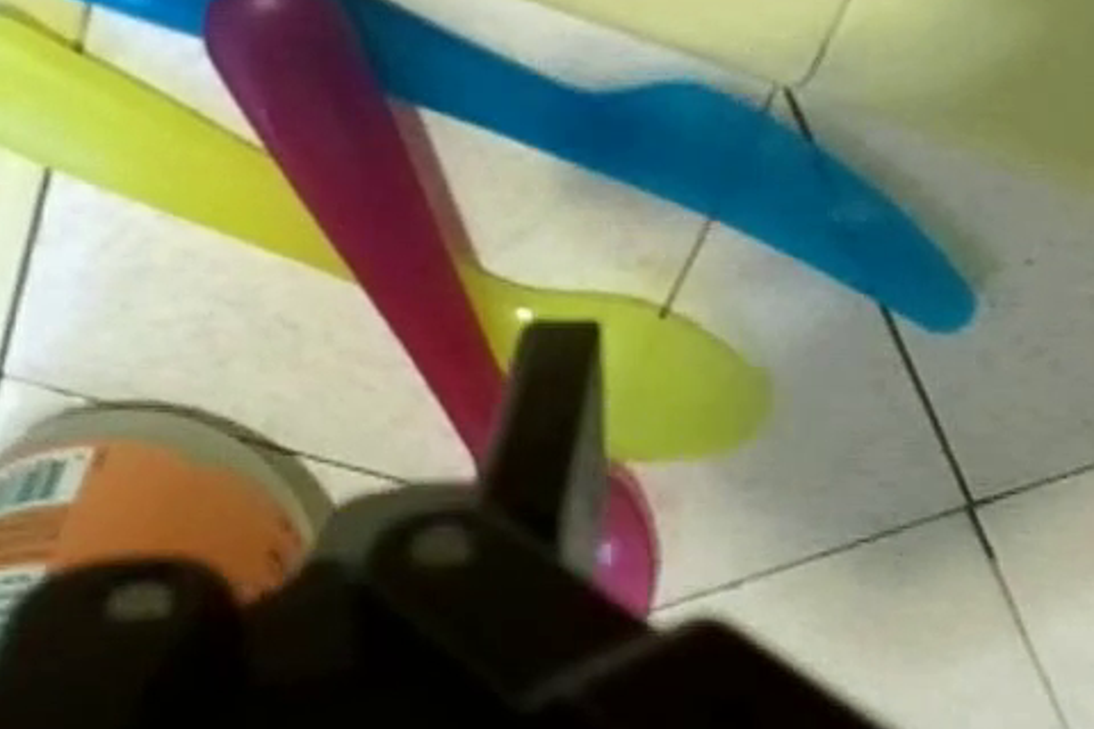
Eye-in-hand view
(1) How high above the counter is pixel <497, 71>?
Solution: It's 0.000 m up.
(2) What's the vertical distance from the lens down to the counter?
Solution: The camera is at 0.247 m.
